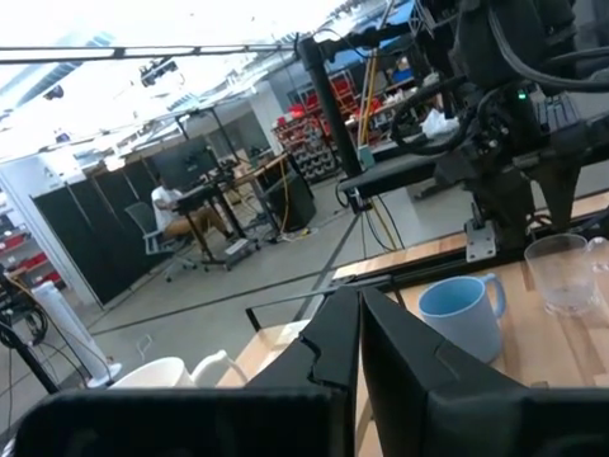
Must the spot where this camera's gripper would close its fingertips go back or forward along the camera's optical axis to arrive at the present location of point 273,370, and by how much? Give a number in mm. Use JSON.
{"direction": "back", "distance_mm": 46}

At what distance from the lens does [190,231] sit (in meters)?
5.044

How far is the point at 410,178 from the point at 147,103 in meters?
4.825

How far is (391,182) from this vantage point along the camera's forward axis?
1.113 metres

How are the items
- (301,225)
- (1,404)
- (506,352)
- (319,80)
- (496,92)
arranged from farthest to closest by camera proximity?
(301,225), (1,404), (319,80), (506,352), (496,92)

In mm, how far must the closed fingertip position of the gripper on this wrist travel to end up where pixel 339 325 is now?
30

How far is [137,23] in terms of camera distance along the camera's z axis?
420.1cm

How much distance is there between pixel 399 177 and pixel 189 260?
4566 millimetres

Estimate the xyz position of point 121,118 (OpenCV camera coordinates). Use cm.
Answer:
(-222.5, -133.4, 507.6)

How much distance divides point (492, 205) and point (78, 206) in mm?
5149

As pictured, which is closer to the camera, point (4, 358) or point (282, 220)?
point (4, 358)

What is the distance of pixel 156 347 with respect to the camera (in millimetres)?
3524

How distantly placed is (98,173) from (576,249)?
17.734ft

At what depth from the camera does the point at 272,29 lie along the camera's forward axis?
5.073 meters

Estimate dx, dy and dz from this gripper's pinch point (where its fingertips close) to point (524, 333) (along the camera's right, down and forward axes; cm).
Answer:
(27.0, 11.5, 40.6)

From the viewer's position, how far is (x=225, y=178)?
4.893 meters

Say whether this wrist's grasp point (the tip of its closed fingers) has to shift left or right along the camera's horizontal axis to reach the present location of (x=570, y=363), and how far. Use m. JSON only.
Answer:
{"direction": "right", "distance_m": 0.281}

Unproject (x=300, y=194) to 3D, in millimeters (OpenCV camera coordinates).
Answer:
(-50, -413, 5078)

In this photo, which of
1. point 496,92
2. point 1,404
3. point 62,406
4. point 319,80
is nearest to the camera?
point 62,406

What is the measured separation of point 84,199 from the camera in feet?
16.144

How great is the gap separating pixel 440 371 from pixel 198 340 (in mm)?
3400

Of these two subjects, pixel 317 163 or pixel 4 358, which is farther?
pixel 317 163

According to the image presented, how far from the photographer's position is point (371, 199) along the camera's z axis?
4.031 feet

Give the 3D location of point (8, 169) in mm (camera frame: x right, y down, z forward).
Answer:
(-3142, -626, 4454)

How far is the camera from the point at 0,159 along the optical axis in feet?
14.424

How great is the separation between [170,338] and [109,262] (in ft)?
6.442

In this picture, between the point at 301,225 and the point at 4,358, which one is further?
the point at 301,225
